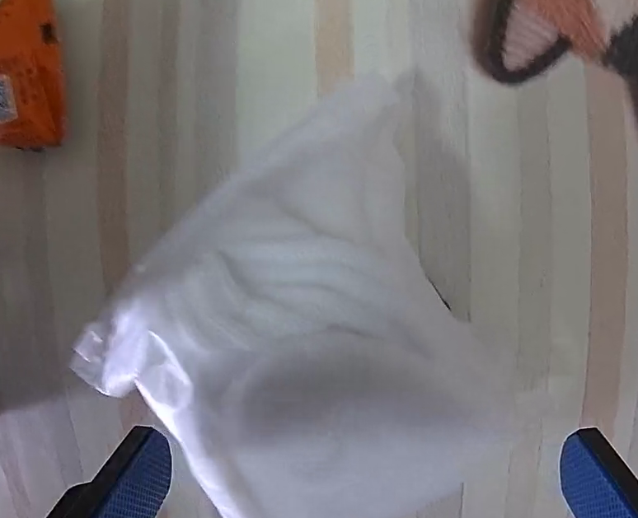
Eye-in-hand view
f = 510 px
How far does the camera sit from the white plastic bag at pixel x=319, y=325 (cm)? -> 19.2 cm
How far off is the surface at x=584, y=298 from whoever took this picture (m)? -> 0.191 m
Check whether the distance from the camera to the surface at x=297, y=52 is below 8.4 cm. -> no
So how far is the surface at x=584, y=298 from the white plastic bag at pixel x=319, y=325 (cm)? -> 11.0 cm
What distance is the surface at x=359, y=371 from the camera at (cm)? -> 19.1 cm
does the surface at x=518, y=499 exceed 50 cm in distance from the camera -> no
